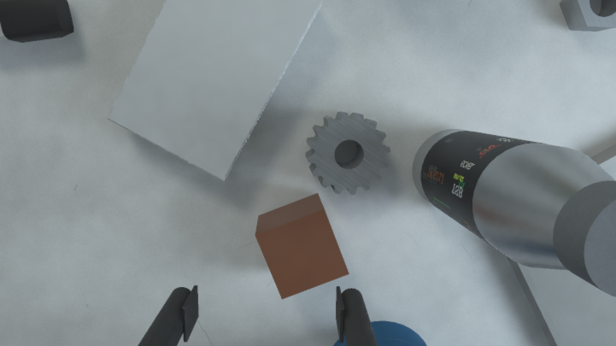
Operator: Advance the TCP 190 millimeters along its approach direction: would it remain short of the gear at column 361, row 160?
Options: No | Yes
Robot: No
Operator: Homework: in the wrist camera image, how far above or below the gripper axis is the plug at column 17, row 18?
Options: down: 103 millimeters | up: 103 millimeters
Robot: up: 103 millimeters
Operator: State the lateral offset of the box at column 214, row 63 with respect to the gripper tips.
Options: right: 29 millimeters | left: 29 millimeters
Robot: left: 29 millimeters
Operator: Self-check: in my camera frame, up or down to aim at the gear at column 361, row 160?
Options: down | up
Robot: up
